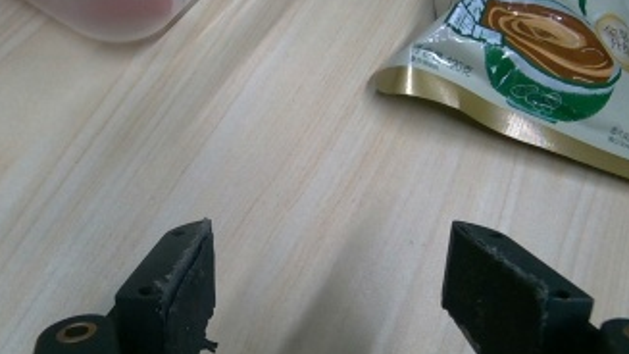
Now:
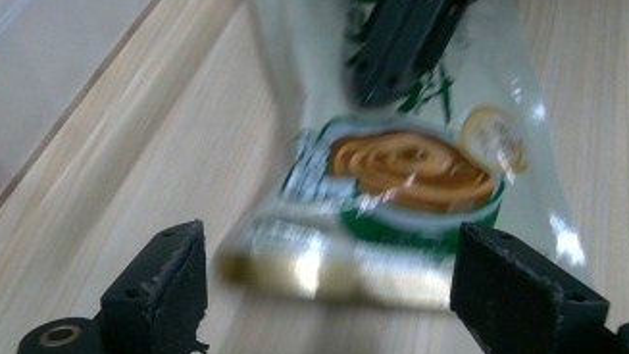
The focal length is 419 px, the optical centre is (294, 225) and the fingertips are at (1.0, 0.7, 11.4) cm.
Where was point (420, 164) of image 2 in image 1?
[553, 42]
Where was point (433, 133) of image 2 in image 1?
[575, 16]
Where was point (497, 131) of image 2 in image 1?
[621, 36]
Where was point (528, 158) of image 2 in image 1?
out of view
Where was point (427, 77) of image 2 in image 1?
out of view
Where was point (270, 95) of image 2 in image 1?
out of view
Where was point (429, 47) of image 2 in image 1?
out of view
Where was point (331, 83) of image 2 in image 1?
out of view
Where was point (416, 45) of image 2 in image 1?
out of view
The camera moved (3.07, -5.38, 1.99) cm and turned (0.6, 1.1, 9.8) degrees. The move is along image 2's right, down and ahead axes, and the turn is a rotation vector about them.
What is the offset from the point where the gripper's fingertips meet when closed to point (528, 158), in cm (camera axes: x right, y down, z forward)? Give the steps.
In image 1: out of view, so can't triangulate
Depth: about 15.2 cm
Right of the camera = (x - centre x) * depth / focal length = (528 - 294) * 15.2 / 419 = 8.5 cm
Down from the camera = (y - centre y) * depth / focal length = (158 - 225) * 15.2 / 419 = -2.4 cm
From the fingertips = (right, down, depth) - fingertips = (8.5, -2.4, 15.2) - (1.0, 0.7, 11.4) = (7.5, -3.1, 3.8) cm
Would closing now pinch that exact spot? no
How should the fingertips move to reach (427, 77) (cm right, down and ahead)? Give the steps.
In image 1: out of view, so can't triangulate
Depth: about 15.6 cm
Right of the camera = (x - centre x) * depth / focal length = (427 - 294) * 15.6 / 419 = 5.0 cm
Down from the camera = (y - centre y) * depth / focal length = (77 - 225) * 15.6 / 419 = -5.5 cm
From the fingertips = (right, down, depth) - fingertips = (5.0, -5.5, 15.6) - (1.0, 0.7, 11.4) = (4.0, -6.2, 4.2) cm
Would closing now pinch that exact spot? no
